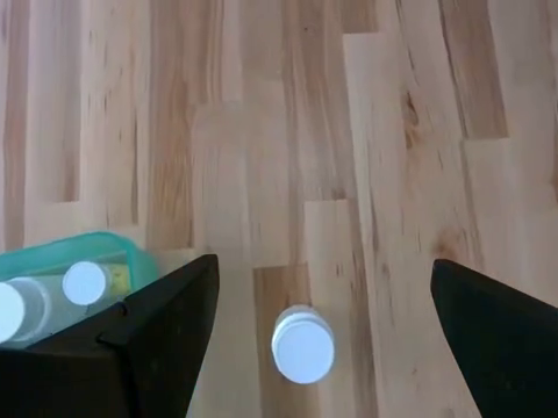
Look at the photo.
Hit the teal basket located at 33,269 sideways toward the nearest side edge of the frame. Which way is that, right or left?
1) right 2) left
2
Moving the teal basket located at 33,269 away from the photo's centre by pulling: which side is the puller on, right or left?
1) right 2) left
2
